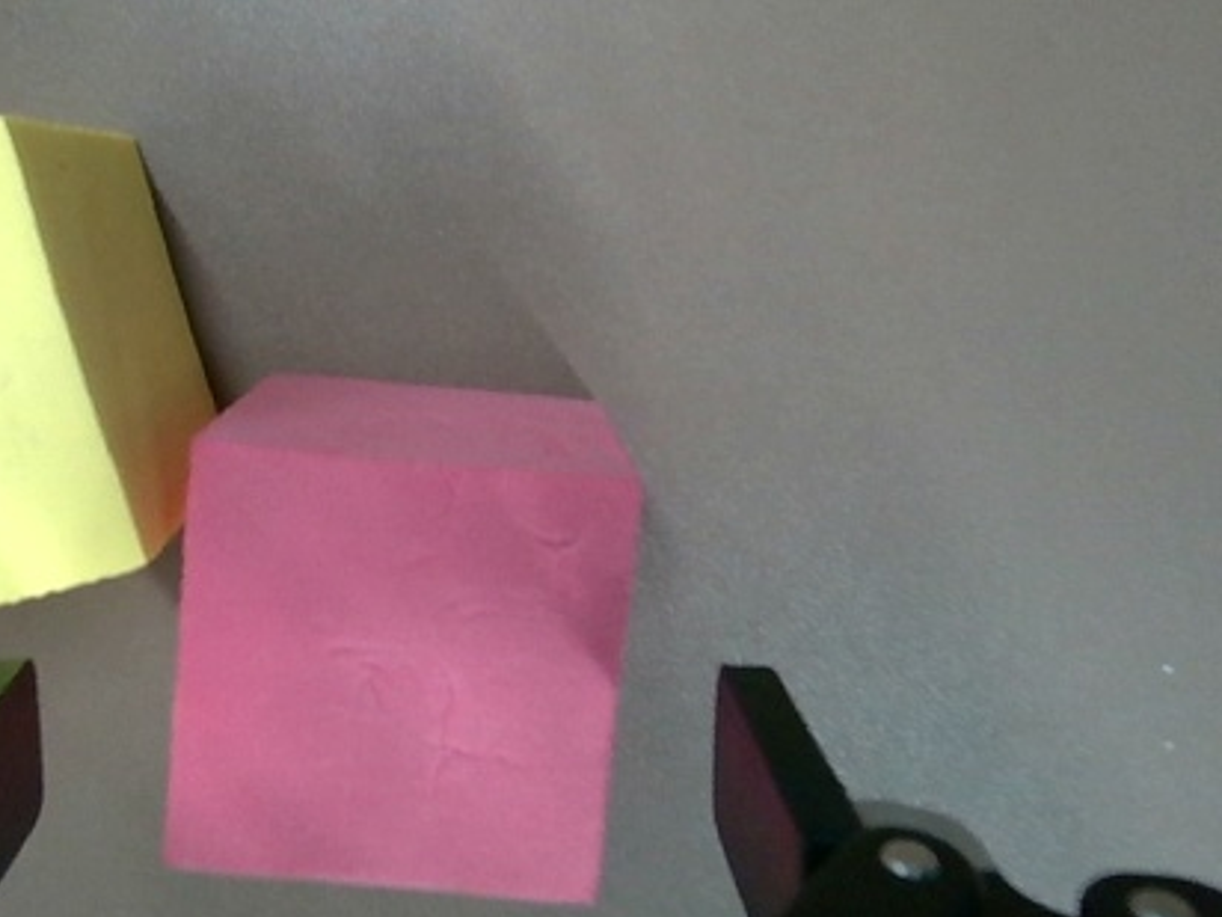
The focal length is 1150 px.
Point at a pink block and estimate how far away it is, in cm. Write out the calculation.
Location: (410, 556)
Endpoints: (183, 617), (621, 656)
Span in pixels = sqrt((621 - 183)^2 + (656 - 617)^2) = 440 px
Real span ≈ 5.8 cm
Depth = focal length * real span / span in pixels = 1150 * 5.8 / 440 = 15.2 cm
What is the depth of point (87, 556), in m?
0.152
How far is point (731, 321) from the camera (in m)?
0.207
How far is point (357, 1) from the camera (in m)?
0.203
